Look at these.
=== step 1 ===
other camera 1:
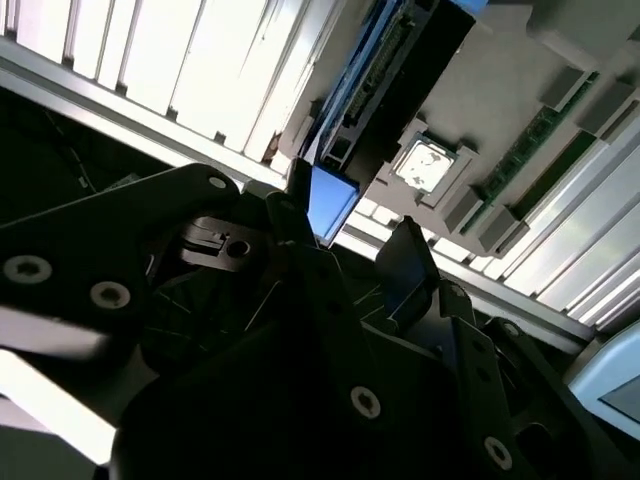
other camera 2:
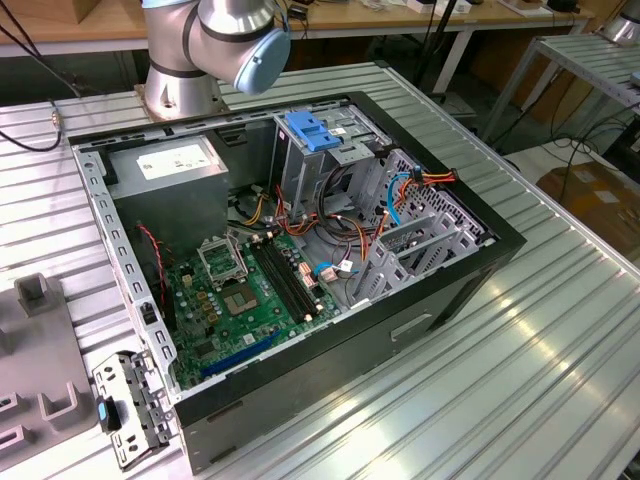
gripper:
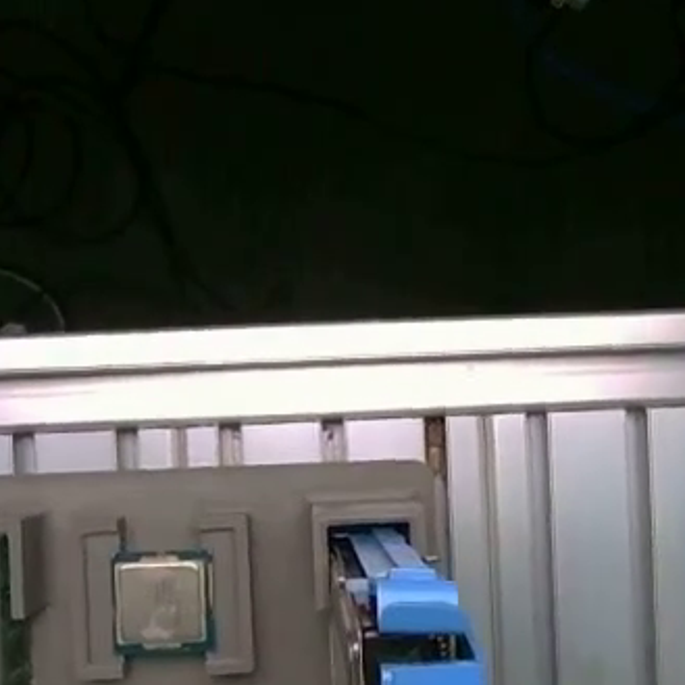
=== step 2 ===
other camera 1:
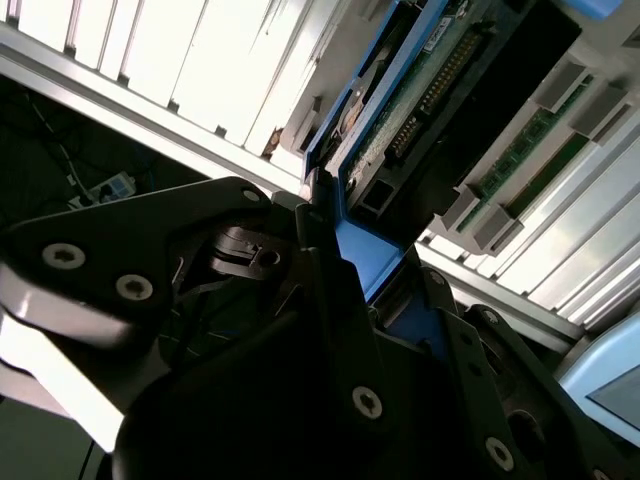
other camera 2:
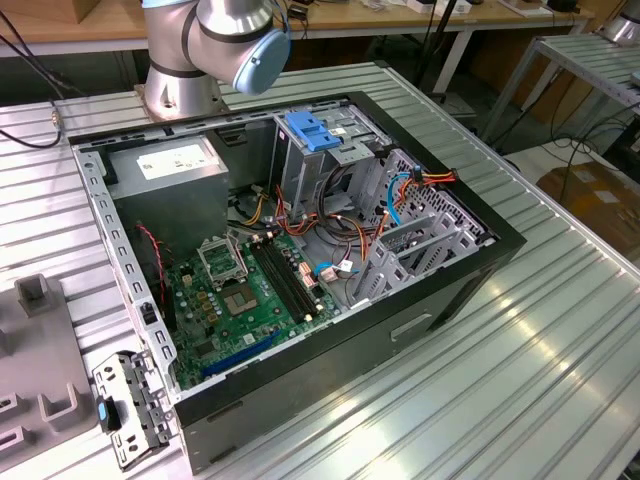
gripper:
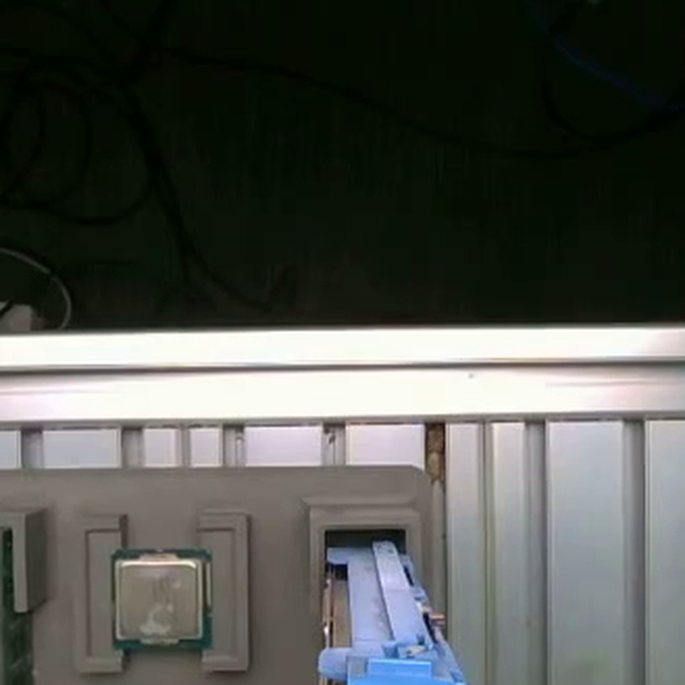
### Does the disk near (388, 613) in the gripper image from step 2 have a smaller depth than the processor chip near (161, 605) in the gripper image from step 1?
Yep

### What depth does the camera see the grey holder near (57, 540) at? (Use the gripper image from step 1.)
About 30.6 centimetres

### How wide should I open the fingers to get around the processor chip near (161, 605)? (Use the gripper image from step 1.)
About 3.5 centimetres

